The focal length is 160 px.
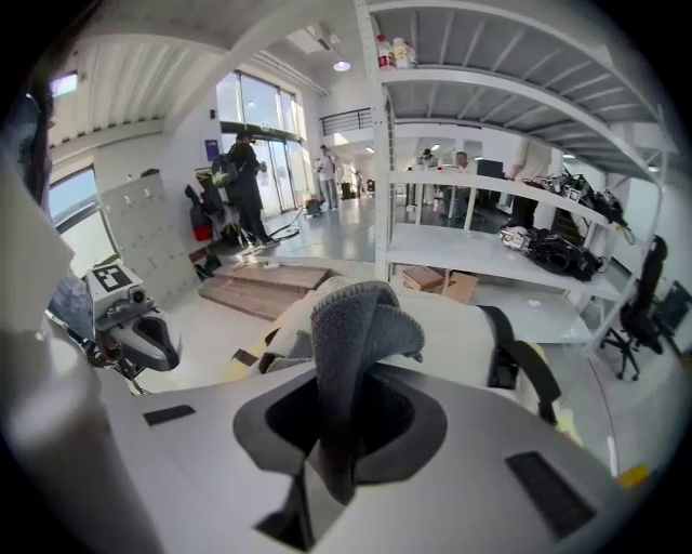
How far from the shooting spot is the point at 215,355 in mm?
1096

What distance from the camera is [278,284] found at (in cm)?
159.6

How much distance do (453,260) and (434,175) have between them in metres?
0.389

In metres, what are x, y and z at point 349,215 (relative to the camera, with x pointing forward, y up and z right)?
(3.329, 1.387, 0.106)

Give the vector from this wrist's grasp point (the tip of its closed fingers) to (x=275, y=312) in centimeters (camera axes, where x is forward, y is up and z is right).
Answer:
(125.9, -22.1, -60.7)

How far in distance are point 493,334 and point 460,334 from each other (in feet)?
0.137

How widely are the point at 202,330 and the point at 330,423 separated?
77.37 inches

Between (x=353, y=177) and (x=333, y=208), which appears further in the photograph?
(x=353, y=177)

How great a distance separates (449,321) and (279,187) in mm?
5525

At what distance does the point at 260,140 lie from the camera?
331.4cm

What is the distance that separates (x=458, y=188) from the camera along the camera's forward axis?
239.4cm

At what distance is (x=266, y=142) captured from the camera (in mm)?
3512

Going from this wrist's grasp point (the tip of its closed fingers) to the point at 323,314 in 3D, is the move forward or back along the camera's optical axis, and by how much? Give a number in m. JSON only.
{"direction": "back", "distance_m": 0.025}

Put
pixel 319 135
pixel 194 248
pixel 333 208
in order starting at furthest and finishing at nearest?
pixel 319 135 → pixel 333 208 → pixel 194 248

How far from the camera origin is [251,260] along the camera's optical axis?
6.855 feet

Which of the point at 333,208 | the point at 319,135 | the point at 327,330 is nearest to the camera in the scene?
the point at 327,330

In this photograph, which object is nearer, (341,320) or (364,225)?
(341,320)

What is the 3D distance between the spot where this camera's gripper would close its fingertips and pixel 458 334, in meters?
0.146

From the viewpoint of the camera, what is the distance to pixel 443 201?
2.860 metres

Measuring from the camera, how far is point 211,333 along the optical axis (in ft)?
4.240

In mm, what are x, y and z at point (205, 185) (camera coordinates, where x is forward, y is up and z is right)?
(2058, 1641, -2379)

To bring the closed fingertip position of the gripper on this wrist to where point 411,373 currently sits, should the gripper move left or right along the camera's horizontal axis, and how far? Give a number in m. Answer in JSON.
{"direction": "right", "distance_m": 0.043}

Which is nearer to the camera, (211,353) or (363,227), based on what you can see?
(211,353)

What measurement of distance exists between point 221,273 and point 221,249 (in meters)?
0.917

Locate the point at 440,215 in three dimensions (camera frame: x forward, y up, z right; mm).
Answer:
(3003, 1367, 2005)

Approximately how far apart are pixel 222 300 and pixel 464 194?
404.1cm

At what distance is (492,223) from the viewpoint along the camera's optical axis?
248.5 cm
